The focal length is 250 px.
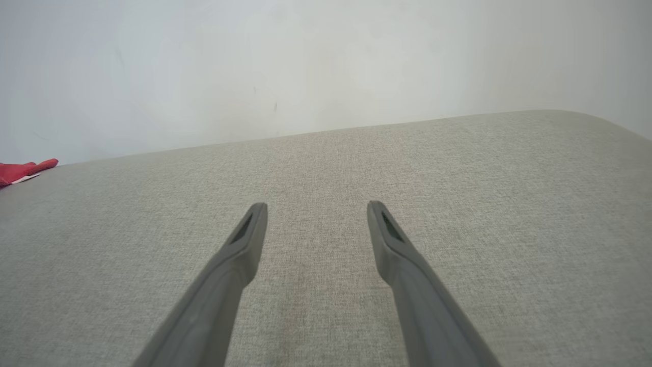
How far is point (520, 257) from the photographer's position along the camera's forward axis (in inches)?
5.71

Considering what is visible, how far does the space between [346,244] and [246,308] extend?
2.85 inches

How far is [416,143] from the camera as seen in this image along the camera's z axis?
0.906 feet

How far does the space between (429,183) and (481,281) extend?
0.094m

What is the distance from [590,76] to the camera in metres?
0.427

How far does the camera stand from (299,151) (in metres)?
0.296

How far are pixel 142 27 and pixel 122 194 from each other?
352 mm

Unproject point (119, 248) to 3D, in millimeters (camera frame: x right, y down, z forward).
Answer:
(-164, 36, 191)

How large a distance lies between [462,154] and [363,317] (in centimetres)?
19.4

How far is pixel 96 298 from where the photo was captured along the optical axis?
0.157m

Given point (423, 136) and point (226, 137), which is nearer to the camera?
point (423, 136)

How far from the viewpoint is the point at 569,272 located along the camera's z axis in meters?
0.135

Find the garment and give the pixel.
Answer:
(25, 168)

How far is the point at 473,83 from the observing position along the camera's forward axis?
1.469ft

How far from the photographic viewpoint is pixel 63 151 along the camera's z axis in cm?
56.7

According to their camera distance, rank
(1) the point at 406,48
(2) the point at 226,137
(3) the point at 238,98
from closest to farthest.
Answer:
1. (1) the point at 406,48
2. (3) the point at 238,98
3. (2) the point at 226,137

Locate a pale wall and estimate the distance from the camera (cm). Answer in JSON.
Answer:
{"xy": [326, 67], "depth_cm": 44.5}

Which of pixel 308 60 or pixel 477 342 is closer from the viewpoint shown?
pixel 477 342

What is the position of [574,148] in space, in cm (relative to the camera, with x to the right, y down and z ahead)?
(24.4, -5.3, 23.6)
